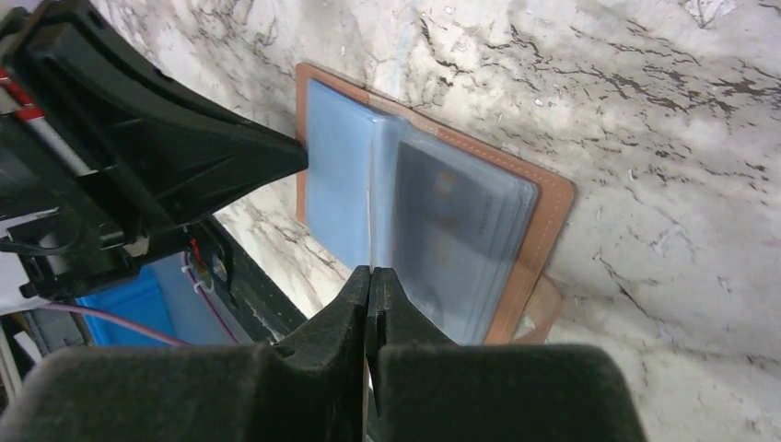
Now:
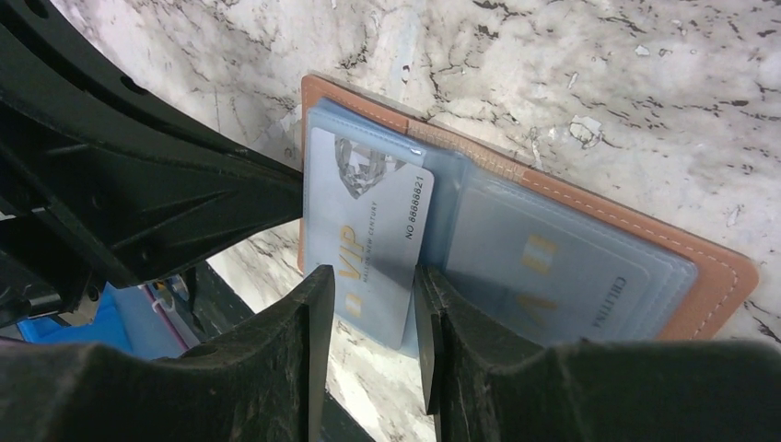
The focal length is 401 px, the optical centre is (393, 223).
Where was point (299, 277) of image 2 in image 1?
[319, 260]
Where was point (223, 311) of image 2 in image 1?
[256, 291]
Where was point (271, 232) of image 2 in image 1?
[294, 221]
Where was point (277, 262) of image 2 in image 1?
[301, 248]
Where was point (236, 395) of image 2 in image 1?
on the gripper
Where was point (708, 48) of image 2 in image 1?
[573, 103]
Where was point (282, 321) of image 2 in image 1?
on the gripper
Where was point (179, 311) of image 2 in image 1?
[217, 291]
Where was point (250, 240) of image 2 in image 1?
[279, 230]
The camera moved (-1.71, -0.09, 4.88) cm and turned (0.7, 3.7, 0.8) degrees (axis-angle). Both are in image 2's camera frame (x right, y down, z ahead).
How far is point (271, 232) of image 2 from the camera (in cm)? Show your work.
Match in image 1: (294, 221)
Lens distortion: small
With the camera's turn undone = (294, 221) rotated by (-0.7, -3.7, -0.8) degrees = (266, 227)
Parallax in x = 266 - 271 = -5 px, too small to triangulate
Depth by eye ≈ 23.4 cm
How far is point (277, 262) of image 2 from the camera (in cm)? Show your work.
Match in image 1: (301, 248)
Lens distortion: small
With the camera's turn undone = (301, 248) rotated by (-0.7, -3.7, -0.8) degrees = (274, 255)
Parallax in y = 255 - 262 = -7 px, too small to triangulate
Depth by eye ≈ 24.1 cm
